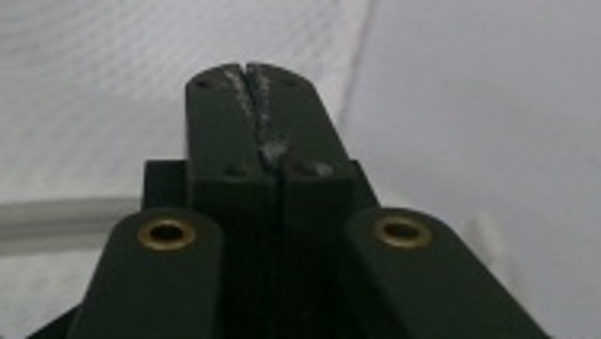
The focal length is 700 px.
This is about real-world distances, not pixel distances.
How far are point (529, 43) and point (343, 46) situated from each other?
0.203ft

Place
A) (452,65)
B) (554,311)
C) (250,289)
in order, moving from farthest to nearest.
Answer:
(452,65) > (554,311) > (250,289)

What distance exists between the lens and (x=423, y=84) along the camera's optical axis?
0.243 m

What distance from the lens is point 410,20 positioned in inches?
10.04

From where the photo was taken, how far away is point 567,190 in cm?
22.2

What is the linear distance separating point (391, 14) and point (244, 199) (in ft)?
0.630

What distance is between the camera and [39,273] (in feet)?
0.763

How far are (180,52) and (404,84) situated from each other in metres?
0.085

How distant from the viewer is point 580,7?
24.7cm

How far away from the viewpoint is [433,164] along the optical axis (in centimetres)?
23.1

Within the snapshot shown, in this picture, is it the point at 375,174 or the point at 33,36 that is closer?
the point at 375,174

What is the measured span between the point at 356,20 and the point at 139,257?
204mm

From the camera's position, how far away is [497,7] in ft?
0.827

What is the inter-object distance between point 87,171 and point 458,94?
132 mm

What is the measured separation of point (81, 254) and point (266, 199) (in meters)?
0.172

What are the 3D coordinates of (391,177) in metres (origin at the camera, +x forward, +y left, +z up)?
(0.231, -0.028, -0.002)

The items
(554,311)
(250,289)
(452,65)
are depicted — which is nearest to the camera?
(250,289)

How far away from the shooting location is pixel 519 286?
0.212 metres

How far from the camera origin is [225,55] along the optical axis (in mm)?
260

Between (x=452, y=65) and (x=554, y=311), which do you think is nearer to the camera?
(x=554, y=311)

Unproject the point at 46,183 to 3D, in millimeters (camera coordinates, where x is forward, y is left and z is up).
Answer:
(247, 93, -6)

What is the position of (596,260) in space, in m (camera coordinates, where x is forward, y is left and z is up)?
(0.212, -0.082, -0.025)
